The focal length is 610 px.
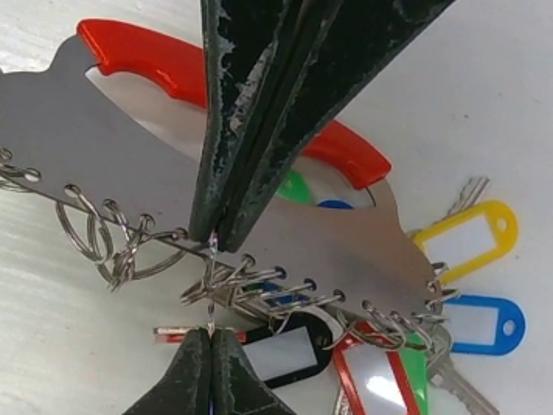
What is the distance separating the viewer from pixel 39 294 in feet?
0.65

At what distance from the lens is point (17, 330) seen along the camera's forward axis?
19.3cm

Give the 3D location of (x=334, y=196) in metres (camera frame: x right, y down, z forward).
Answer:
(0.021, -0.003, 0.227)

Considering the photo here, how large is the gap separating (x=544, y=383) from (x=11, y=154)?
0.690ft

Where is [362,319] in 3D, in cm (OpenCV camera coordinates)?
(2.5, 3.3, 17.9)

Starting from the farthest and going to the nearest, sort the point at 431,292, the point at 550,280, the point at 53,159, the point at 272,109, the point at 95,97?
the point at 550,280 > the point at 431,292 > the point at 95,97 > the point at 53,159 > the point at 272,109

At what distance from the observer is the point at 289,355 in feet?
0.69

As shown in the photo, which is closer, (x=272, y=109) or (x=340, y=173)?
(x=272, y=109)

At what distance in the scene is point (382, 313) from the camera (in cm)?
18.0

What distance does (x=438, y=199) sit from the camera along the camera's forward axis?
239 millimetres

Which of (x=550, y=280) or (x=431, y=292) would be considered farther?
(x=550, y=280)

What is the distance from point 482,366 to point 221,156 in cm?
15.9

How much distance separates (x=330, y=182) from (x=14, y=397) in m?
0.13

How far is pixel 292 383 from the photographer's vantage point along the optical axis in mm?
213

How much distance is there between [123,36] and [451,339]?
0.518 feet

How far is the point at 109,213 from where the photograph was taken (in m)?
0.15

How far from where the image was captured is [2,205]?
7.80 inches

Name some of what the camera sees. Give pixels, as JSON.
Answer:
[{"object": "red curved band", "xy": [135, 53]}, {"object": "keyring", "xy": [112, 146]}]
